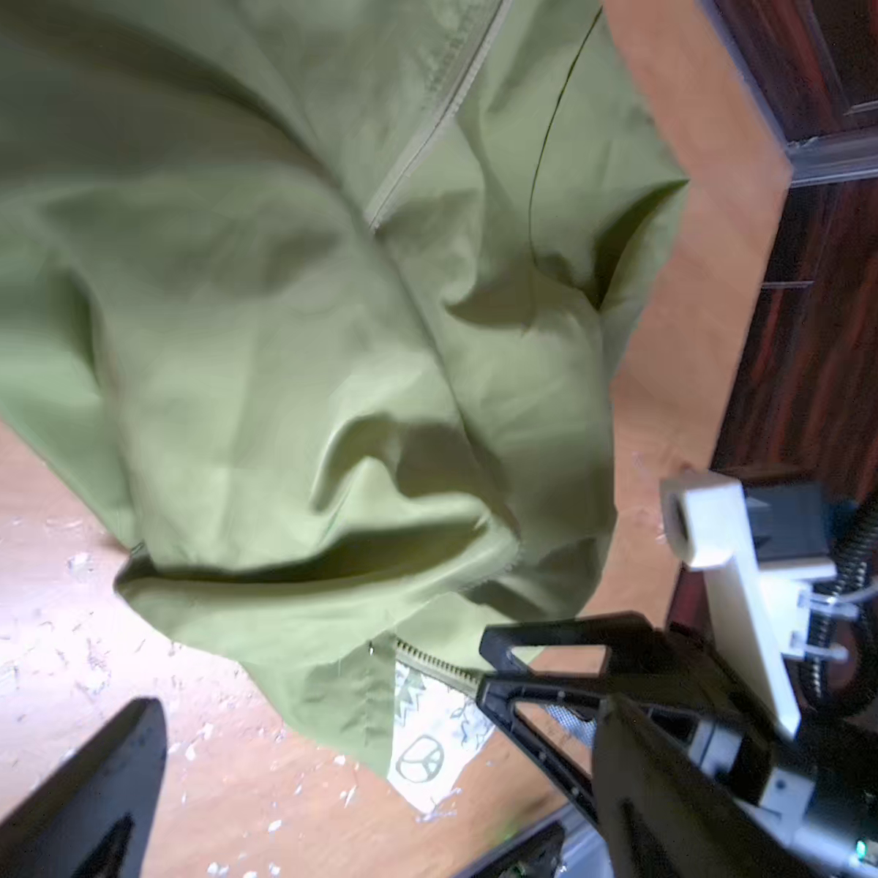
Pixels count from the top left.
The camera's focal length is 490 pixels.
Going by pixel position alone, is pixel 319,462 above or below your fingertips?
above
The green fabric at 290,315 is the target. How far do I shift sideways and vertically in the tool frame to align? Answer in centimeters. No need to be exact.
3 cm left, 5 cm up
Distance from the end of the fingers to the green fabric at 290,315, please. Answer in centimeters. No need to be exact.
12 cm
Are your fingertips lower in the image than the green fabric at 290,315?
yes
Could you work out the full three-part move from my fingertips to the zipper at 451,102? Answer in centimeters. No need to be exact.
4 cm right, 12 cm up, 19 cm forward
